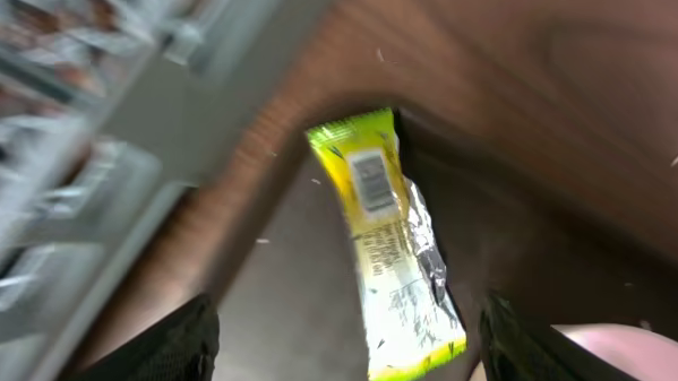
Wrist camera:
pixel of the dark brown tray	<269, 311>
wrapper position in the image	<392, 249>
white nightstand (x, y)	no white nightstand in this image
